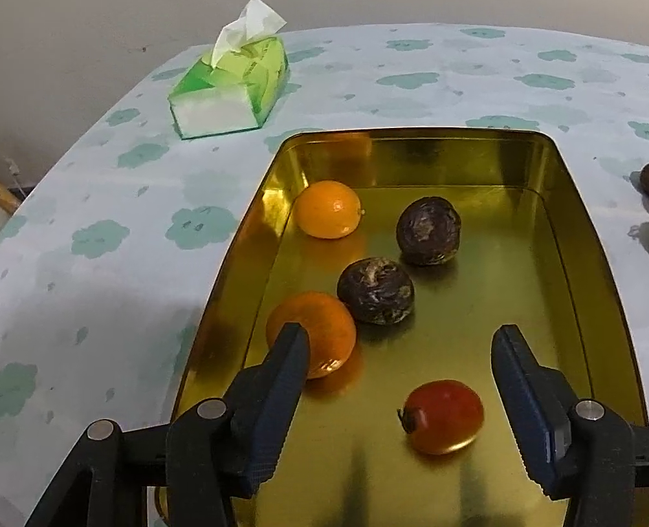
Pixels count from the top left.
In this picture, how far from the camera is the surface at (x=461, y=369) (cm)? 18.1 cm
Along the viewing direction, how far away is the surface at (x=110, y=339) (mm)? 234 mm
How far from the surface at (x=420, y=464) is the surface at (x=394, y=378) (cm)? 4.5 cm
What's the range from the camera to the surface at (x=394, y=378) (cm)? 18.5 cm
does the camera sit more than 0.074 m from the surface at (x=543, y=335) yes
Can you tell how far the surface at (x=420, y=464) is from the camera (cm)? 15.5 cm
